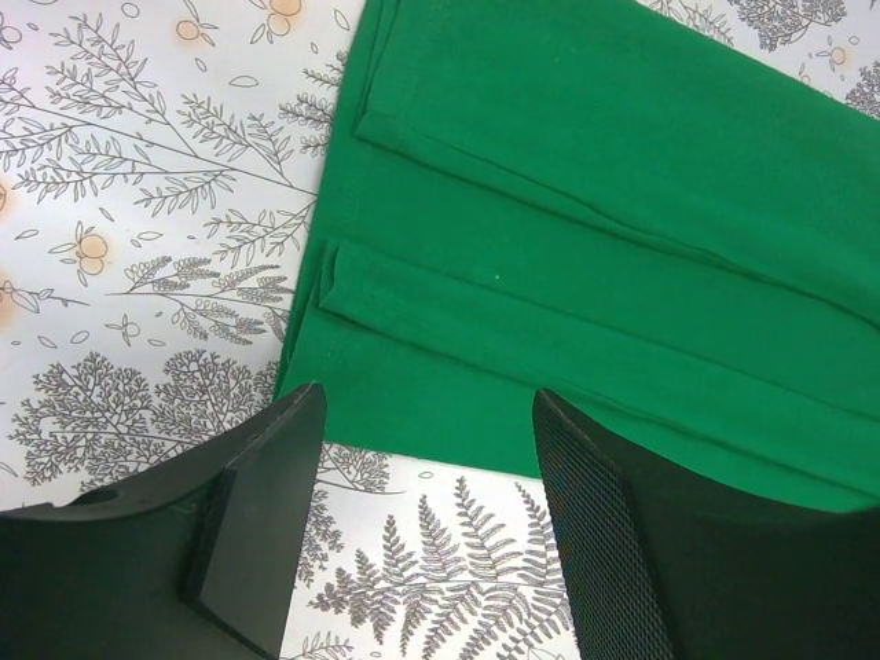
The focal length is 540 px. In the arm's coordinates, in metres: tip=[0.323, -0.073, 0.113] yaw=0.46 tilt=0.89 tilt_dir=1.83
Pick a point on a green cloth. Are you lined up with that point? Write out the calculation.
Green cloth: pixel (609, 212)
Going straight down, the gripper lands at: (377, 373)
Error right in the image ≈ 0.112 m
Error up in the image ≈ 0.076 m
Image right, in the arm's axes = (cos(yaw), sin(yaw)) = (cos(0.46), sin(0.46)) = (0.896, 0.444)
Image up, in the arm's axes = (-sin(yaw), cos(yaw)) = (-0.444, 0.896)
Move = error right × image right + error up × image up = 0.112 × (0.896, 0.444) + 0.076 × (-0.444, 0.896) = (0.067, 0.118) m
Target = tip + move = (0.323, -0.073) + (0.067, 0.118) = (0.390, 0.045) m
Distance to move = √(0.067² + 0.118²) = 0.136 m
Lined up (within 0.02 m)? 0.136 ≥ 0.02, so no
